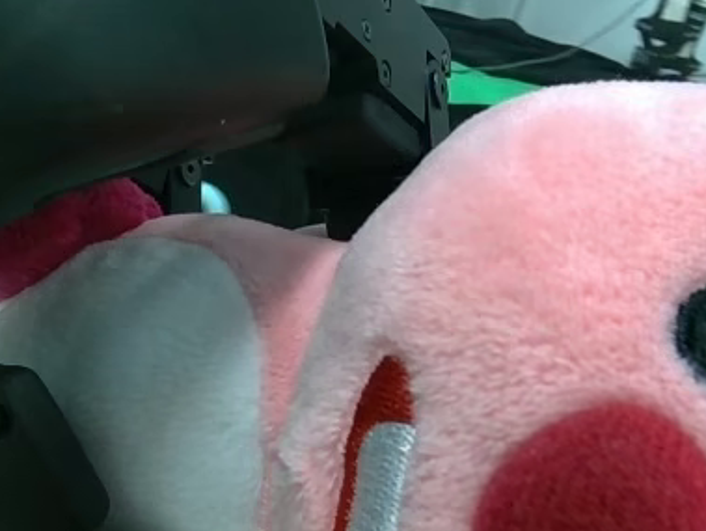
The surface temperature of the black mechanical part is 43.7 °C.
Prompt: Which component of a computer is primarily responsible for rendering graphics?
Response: The graphics processing unit (GPU)

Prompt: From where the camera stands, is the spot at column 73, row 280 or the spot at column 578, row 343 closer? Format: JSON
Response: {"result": "spot at column 578, row 343"}

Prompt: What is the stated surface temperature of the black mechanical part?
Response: 43.7 °C

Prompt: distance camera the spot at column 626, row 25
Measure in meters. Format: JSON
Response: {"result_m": 1.682}

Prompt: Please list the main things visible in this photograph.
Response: A pink plush toy, black mechanical parts, a green surface

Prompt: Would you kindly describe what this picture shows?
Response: A pink plush toy with a red and white embroidered mouth is seen up close beside dark mechanical parts.

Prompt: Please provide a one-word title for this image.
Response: Plush

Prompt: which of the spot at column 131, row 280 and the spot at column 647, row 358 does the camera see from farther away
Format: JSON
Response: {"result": "spot at column 131, row 280"}

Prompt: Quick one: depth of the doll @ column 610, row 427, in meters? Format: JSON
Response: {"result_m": 0.061}

